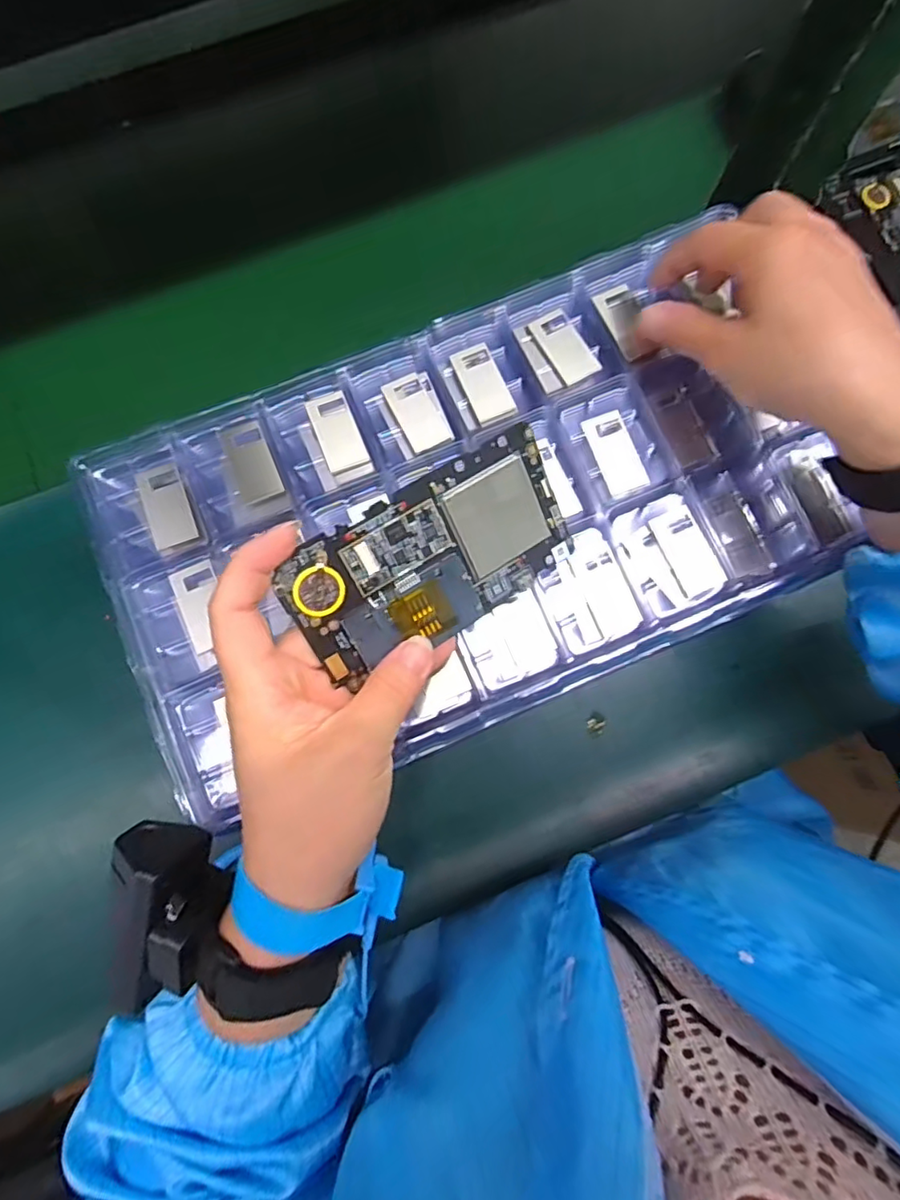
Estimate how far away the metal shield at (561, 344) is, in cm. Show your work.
Edge pixels: (542, 316), (586, 380)
Actual span ~ 4.2 cm
Span in pixels = sqrt((586 - 542)**2 + (380 - 316)**2) = 78 px
Focal length ~ 590 px
Distance from the camera = focal length * actual span / span in pixels = 590 * 4.2 / 78 = 31.8 cm
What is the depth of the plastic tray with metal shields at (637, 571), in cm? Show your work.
Edge pixels: (150, 717), (834, 451)
Actual span ~ 38.0 cm
Span in pixels = sqrt((834 - 150)**2 + (717 - 451)**2) = 734 px
Distance from the camera = focal length * actual span / span in pixels = 590 * 38.0 / 734 = 30.5 cm
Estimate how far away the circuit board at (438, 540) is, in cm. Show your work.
Edge pixels: (297, 628), (550, 485)
Actual span ~ 12.3 cm
Span in pixels = sqrt((550 - 297)**2 + (628 - 485)**2) = 291 px
Distance from the camera = focal length * actual span / span in pixels = 590 * 12.3 / 291 = 24.9 cm
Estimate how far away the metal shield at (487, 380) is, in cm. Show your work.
Edge pixels: (467, 348), (499, 421)
Actual span ~ 4.3 cm
Span in pixels = sqrt((499 - 467)**2 + (421 - 348)**2) = 80 px
Distance from the camera = focal length * actual span / span in pixels = 590 * 4.3 / 80 = 31.7 cm
